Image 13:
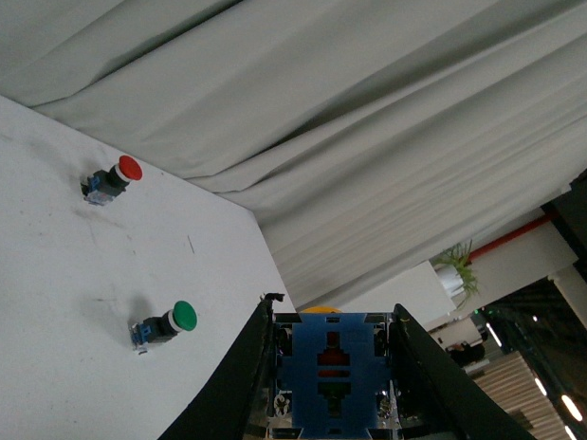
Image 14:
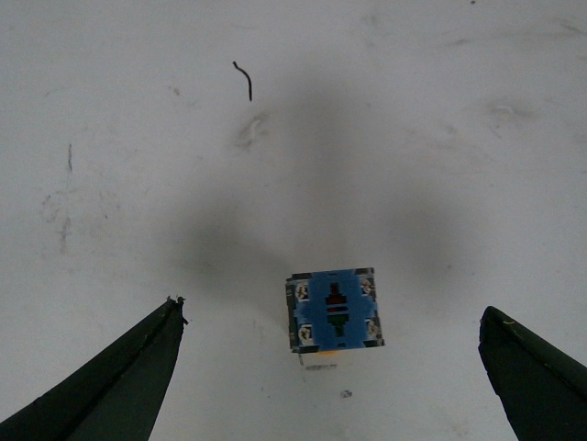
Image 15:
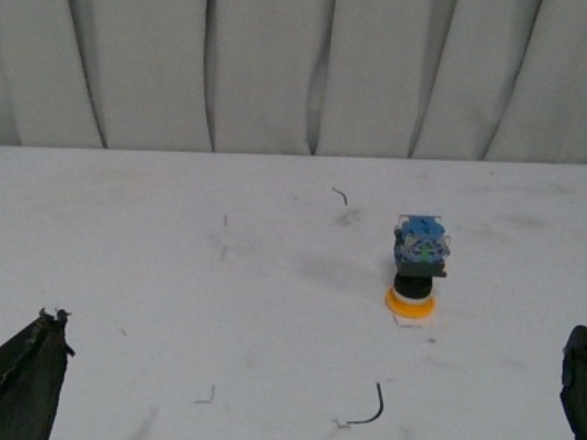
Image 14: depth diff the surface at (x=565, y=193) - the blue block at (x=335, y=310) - 0.093 meters
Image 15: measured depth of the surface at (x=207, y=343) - 0.451 meters
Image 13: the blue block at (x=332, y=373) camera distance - 0.091 meters
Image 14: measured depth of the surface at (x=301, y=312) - 0.136 meters
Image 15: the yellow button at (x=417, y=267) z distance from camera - 0.463 meters
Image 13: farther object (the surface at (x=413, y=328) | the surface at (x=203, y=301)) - the surface at (x=203, y=301)
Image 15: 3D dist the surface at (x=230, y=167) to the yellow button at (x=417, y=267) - 0.281 meters
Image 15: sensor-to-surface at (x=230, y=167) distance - 0.674 meters
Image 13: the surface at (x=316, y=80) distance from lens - 0.636 meters
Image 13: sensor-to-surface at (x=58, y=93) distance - 0.477 meters
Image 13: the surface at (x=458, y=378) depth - 0.071 meters
